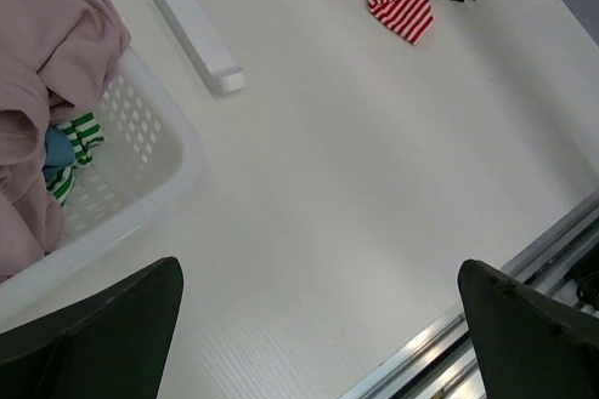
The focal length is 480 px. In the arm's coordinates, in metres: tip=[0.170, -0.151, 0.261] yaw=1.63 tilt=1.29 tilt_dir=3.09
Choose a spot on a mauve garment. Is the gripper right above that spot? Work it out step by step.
Mauve garment: at (34, 38)
Spot straight below the gripper: (216, 350)
Offset right in the picture ~ -0.141 m
Offset up in the picture ~ 0.163 m
Picture right, in the arm's axes = (cos(yaw), sin(yaw)) = (cos(1.63), sin(1.63)) = (-0.059, 0.998)
Picture up, in the arm's axes = (-sin(yaw), cos(yaw)) = (-0.998, -0.059)
Move = offset right * picture right + offset up * picture up = -0.141 * (-0.059, 0.998) + 0.163 * (-0.998, -0.059) = (-0.154, -0.150) m
Target = tip + move = (0.170, -0.151) + (-0.154, -0.150) = (0.016, -0.301) m
Distance to move = sqrt((-0.154)**2 + (-0.150)**2) = 0.215 m
Lined up (within 0.02 m)? 0.215 >= 0.02, so no
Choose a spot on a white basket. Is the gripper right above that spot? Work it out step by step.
White basket: at (148, 161)
Spot straight below the gripper: (216, 350)
Offset right in the picture ~ -0.069 m
Offset up in the picture ~ 0.126 m
Picture right, in the arm's axes = (cos(yaw), sin(yaw)) = (cos(1.63), sin(1.63)) = (-0.059, 0.998)
Picture up, in the arm's axes = (-sin(yaw), cos(yaw)) = (-0.998, -0.059)
Move = offset right * picture right + offset up * picture up = -0.069 * (-0.059, 0.998) + 0.126 * (-0.998, -0.059) = (-0.122, -0.076) m
Target = tip + move = (0.170, -0.151) + (-0.122, -0.076) = (0.048, -0.227) m
Distance to move = sqrt((-0.122)**2 + (-0.076)**2) = 0.144 m
Lined up (within 0.02 m)? 0.144 >= 0.02, so no
